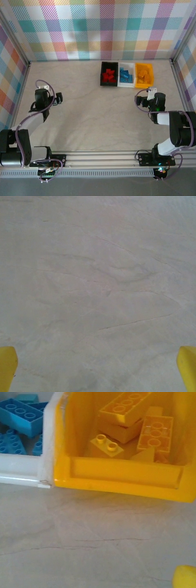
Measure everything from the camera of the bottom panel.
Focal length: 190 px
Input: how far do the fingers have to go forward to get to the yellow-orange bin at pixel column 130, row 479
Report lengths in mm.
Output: 83 millimeters
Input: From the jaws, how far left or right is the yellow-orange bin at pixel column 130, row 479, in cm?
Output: right 4 centimeters
